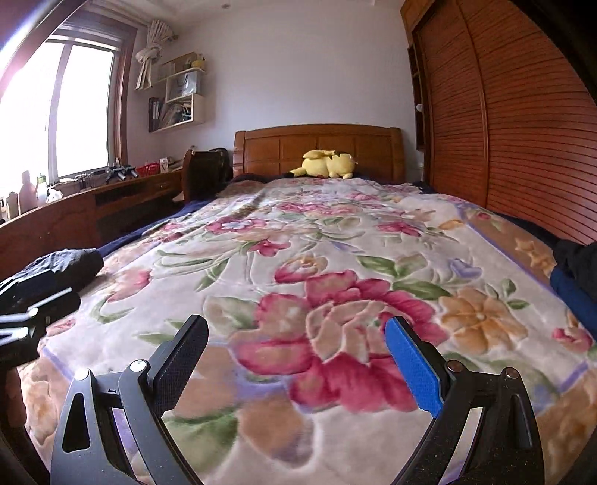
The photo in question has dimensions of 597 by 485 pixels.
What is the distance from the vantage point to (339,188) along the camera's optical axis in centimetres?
131.2

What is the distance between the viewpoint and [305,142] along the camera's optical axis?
1.696 metres

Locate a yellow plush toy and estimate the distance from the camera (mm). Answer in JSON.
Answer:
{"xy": [328, 164], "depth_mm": 1489}

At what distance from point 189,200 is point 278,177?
2.117 ft

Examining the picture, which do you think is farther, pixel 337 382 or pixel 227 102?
pixel 227 102

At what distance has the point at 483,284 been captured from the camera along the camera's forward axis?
1.016ft

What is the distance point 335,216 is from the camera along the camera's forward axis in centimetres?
77.1

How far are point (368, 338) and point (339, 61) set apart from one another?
84.92 inches

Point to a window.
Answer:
(56, 112)

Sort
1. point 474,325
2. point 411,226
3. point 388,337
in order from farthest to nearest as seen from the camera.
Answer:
1. point 411,226
2. point 474,325
3. point 388,337

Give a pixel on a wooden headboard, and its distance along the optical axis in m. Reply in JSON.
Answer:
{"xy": [298, 147], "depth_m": 1.710}

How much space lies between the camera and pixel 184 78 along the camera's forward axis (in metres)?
1.448

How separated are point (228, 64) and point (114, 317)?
7.524 feet

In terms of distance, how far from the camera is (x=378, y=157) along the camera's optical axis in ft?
5.405

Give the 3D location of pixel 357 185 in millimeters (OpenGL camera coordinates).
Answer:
(380, 424, -1350)

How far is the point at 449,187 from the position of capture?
1.094m

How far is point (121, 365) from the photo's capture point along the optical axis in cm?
19.2

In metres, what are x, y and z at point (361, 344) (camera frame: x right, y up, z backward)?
(0.074, -0.103, -0.237)

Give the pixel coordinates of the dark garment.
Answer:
(63,267)

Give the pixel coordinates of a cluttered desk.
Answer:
(75,202)

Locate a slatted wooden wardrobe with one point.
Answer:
(522, 131)

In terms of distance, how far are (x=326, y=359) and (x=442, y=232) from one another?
53.9 cm

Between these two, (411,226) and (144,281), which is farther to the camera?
(411,226)
